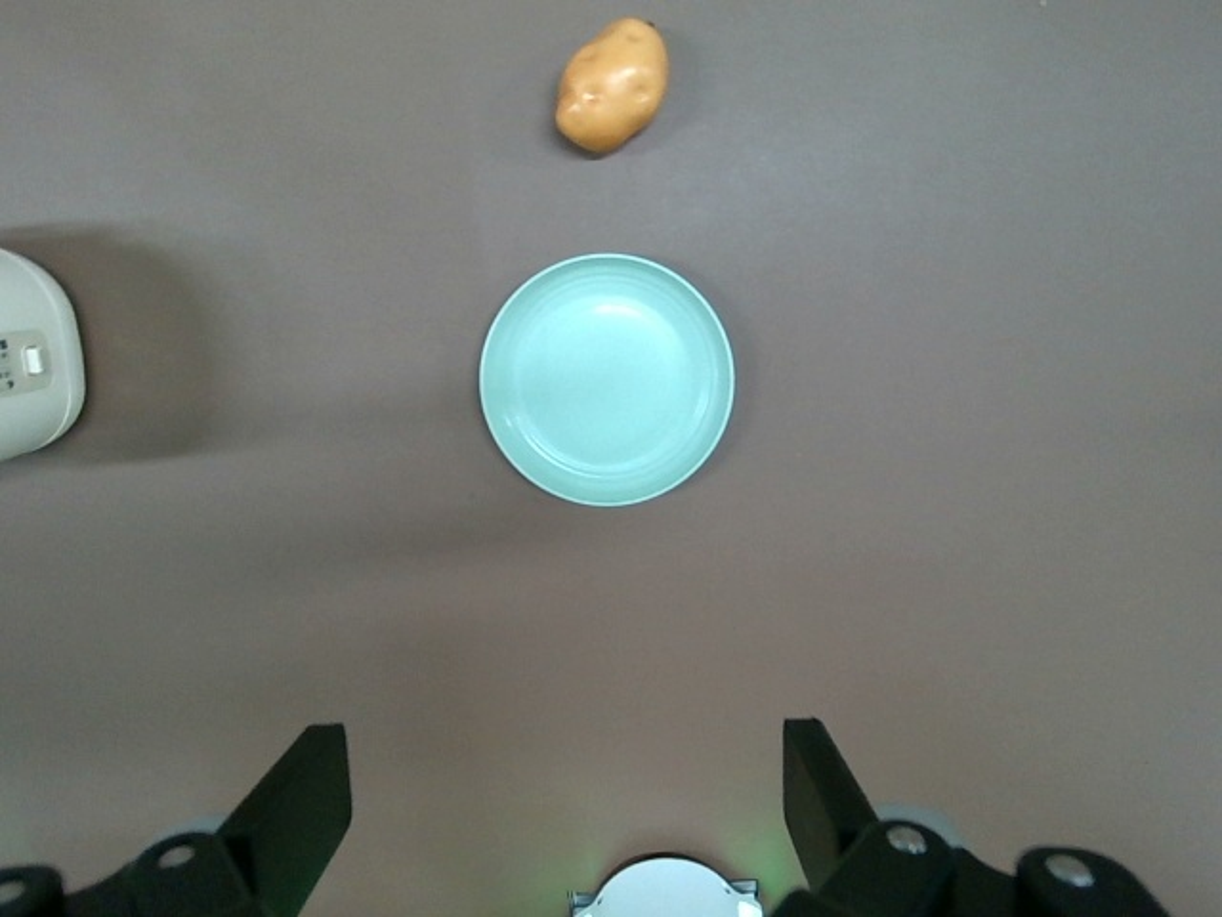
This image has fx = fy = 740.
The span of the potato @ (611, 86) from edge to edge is 7 cm.
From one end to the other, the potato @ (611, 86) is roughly 9 cm.
